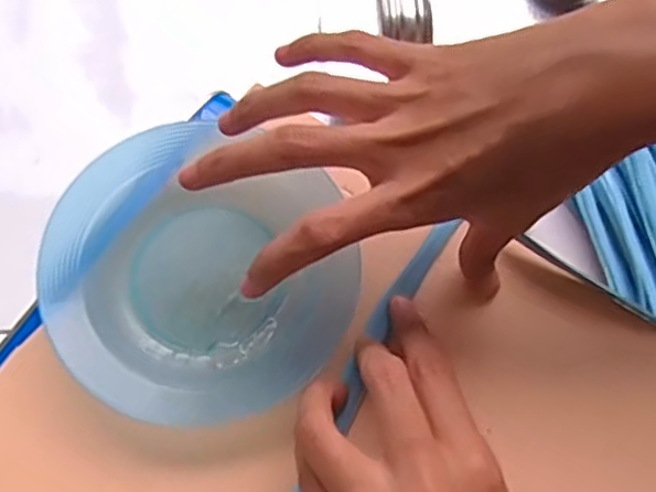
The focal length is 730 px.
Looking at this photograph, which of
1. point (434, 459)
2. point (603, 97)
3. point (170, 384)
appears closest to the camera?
point (603, 97)

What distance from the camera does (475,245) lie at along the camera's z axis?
0.299m

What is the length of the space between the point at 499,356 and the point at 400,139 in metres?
0.113

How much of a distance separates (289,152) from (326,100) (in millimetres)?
27

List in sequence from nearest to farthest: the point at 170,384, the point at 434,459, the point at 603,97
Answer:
the point at 603,97 < the point at 434,459 < the point at 170,384

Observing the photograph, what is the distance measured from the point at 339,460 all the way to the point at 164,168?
0.489 feet

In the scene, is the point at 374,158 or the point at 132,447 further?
the point at 132,447

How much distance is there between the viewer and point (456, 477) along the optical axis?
252 mm

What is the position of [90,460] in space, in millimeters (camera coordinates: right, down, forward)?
(-97, 88, 299)

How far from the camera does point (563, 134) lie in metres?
0.237

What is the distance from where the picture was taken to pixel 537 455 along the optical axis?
0.306 metres

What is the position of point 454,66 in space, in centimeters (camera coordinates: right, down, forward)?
(4.6, -6.5, 26.3)

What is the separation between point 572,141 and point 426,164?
51mm

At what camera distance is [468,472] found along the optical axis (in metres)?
0.253

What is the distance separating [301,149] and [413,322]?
0.095 metres

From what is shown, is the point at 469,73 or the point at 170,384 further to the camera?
the point at 170,384

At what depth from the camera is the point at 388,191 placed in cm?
26.1

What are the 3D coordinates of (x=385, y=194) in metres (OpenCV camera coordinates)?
(0.021, -0.018, 0.261)

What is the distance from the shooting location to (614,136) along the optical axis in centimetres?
23.4

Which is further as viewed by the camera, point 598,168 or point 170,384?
point 170,384

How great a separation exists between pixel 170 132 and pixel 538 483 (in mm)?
217

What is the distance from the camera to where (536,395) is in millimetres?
311

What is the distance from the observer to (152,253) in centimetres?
32.0
